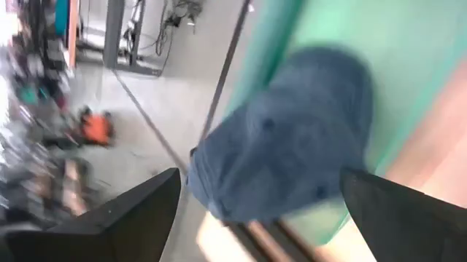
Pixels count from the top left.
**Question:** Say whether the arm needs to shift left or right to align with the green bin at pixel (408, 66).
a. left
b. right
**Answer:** b

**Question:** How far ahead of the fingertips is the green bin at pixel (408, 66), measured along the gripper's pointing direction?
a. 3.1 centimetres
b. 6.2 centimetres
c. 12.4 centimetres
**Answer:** c

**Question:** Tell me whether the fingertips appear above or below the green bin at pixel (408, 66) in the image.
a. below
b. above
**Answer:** a

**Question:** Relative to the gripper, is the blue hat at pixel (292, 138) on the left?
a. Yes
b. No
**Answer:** b

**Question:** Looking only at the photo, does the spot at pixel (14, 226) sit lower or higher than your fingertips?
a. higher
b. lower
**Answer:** b

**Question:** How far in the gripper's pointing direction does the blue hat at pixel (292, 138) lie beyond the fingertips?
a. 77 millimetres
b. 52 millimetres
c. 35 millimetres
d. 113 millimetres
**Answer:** b

